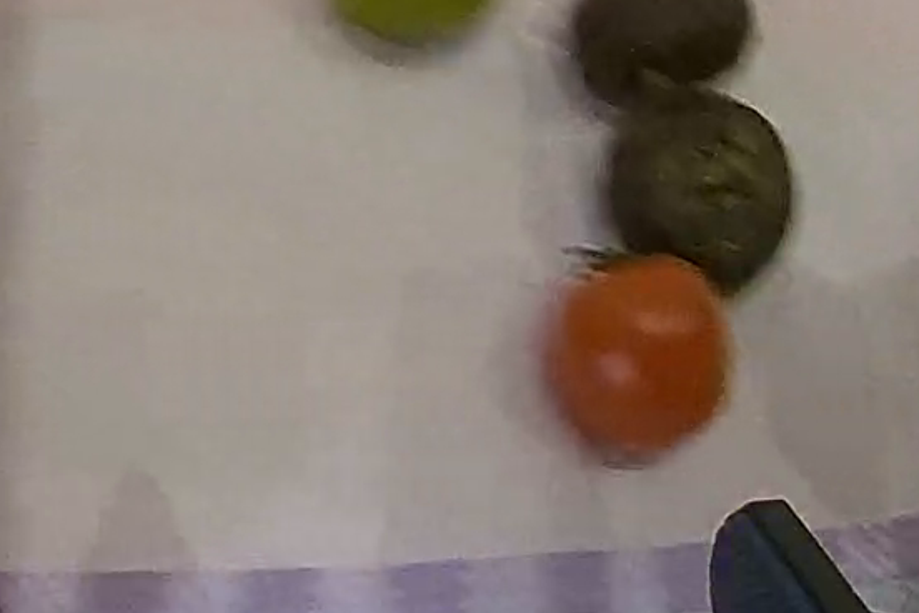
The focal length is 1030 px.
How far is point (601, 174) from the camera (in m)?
0.211
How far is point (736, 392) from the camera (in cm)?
19.0
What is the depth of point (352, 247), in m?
0.198
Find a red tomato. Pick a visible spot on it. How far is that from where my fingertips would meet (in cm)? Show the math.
Where the fingertips would meet: at (321, 494), depth ≈ 13.1 cm
Red tomato: at (641, 338), depth ≈ 16.5 cm
Ahead = object depth − fingertip depth = 16.5 − 13.1 = 3.4 cm
Right of the fingertips ≈ 5.3 cm
Down from the fingertips ≈ -1.6 cm
Total distance = √(ahead² + right² + down²) = √(3.4² + 5.3² + (-1.6)²) = 6.5 cm
